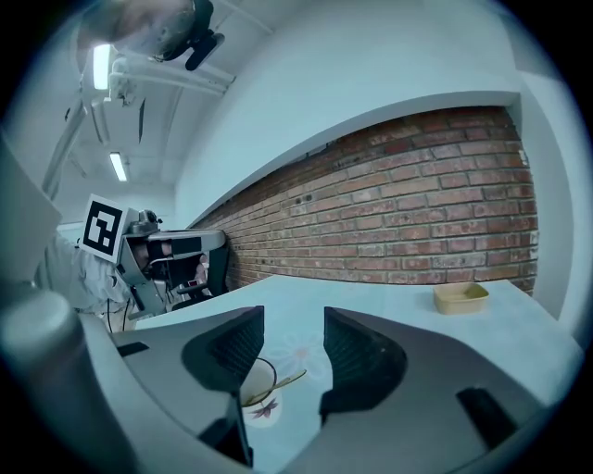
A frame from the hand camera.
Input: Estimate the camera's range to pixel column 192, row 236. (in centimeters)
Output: 15.5 cm
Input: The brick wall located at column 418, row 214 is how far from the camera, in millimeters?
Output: 419 mm
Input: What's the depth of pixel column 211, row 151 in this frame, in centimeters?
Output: 121.4 cm
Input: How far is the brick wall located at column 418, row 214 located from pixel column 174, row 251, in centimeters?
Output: 67.6 cm
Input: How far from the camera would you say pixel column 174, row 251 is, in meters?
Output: 0.139 m
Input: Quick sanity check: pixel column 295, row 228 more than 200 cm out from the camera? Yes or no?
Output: No
